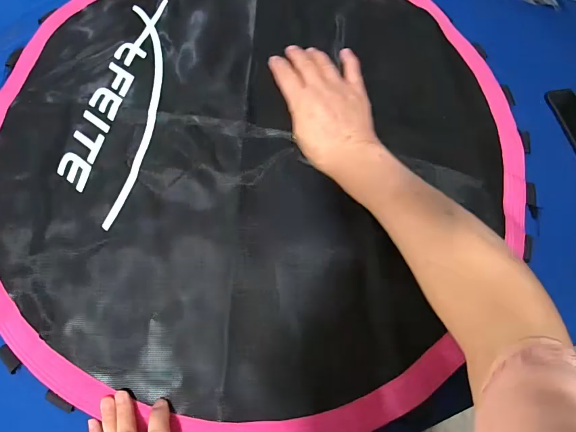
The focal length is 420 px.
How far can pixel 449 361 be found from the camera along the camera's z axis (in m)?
0.383

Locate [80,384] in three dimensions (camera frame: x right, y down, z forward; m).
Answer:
(-0.207, 0.168, 0.358)

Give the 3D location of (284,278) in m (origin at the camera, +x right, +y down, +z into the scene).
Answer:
(-0.004, 0.062, 0.416)

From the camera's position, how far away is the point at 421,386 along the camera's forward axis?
376 millimetres

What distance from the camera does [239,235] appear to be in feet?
1.400

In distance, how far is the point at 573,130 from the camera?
0.523 m

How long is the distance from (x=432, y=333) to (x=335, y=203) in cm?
17.1

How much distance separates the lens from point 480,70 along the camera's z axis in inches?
20.75

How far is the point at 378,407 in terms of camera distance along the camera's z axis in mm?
369

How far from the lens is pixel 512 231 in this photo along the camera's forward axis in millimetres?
432

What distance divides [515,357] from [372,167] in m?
0.213

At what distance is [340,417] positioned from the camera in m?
0.364

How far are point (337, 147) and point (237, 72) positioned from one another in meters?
0.178

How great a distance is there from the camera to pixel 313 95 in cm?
43.2

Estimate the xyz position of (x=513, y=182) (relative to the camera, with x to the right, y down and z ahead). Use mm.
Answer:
(284, -49, 469)
